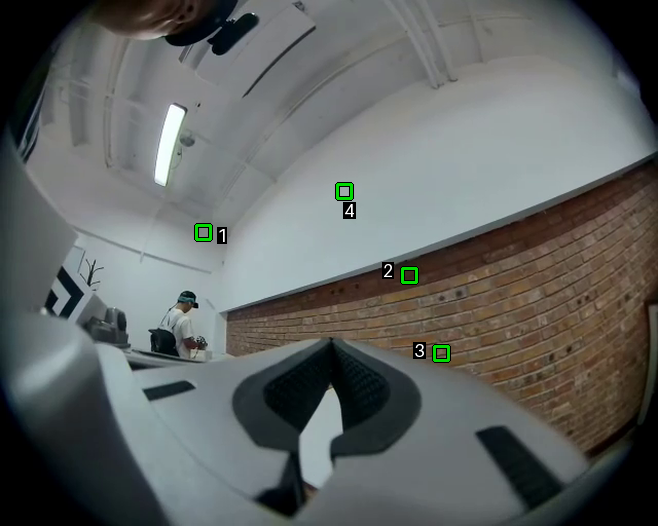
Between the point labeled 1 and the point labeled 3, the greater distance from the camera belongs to the point labeled 1.
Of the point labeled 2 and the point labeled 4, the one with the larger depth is the point labeled 4.
